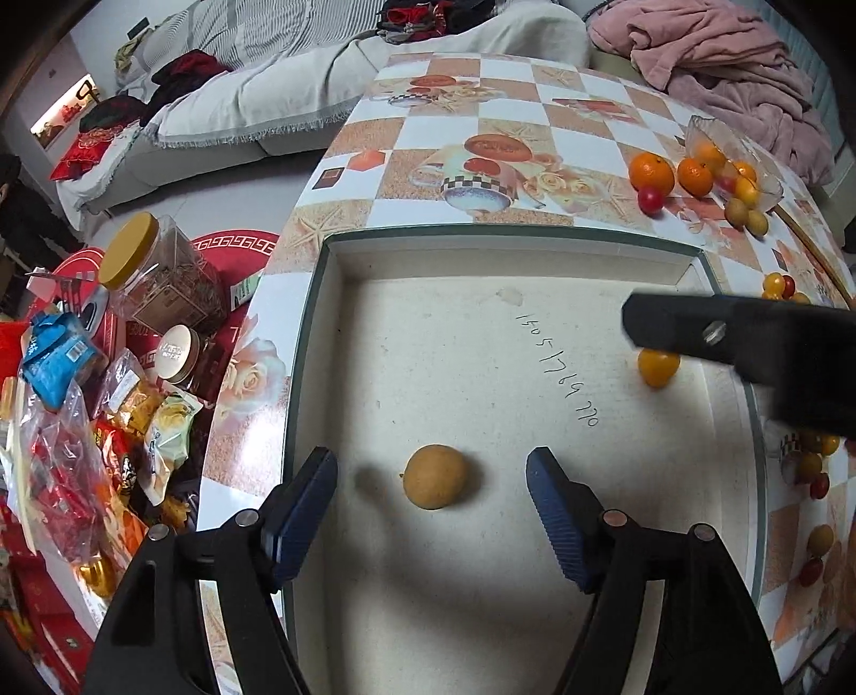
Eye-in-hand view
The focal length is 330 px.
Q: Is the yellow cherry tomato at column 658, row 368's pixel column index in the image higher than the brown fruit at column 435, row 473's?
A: Yes
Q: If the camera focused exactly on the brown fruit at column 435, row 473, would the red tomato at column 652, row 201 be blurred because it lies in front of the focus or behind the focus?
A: Behind the focus
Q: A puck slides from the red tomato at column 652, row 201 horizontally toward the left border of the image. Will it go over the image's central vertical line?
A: Yes
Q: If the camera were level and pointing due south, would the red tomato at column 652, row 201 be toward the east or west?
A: West
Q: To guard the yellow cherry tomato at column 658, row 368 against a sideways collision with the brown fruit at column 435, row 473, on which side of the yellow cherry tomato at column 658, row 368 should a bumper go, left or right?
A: Left
